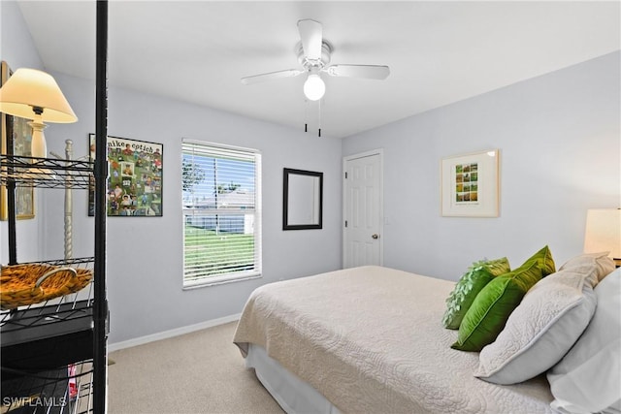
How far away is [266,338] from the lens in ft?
6.70

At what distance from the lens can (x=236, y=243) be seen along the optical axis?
3.70 metres

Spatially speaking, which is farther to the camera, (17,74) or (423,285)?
(423,285)

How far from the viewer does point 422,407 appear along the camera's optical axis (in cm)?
110

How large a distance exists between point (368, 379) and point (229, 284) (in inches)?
103

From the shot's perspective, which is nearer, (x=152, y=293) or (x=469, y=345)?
(x=469, y=345)

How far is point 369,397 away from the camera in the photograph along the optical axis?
4.21 ft

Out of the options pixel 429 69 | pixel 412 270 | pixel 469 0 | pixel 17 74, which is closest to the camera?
pixel 17 74

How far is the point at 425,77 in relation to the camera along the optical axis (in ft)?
8.67

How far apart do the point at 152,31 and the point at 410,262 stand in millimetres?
3497

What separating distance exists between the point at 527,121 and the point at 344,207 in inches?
103

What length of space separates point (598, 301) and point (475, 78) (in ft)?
7.47

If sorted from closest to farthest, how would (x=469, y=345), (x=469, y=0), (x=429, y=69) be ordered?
(x=469, y=345)
(x=469, y=0)
(x=429, y=69)

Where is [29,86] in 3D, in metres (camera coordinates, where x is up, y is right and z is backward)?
(0.41, -0.96, -1.00)

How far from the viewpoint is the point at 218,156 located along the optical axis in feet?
11.6

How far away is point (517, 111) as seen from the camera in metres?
2.79

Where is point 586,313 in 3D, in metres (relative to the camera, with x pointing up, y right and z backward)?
(-0.36, 0.94, -1.00)

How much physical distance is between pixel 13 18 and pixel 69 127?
3.74 ft

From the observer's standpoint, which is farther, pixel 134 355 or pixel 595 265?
pixel 134 355

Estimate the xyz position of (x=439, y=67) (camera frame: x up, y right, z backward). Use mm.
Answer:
(1183, 1089, -2465)

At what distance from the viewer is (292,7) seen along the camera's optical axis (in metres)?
1.75

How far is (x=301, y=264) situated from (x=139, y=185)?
7.62 ft

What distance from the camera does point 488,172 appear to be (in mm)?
2996
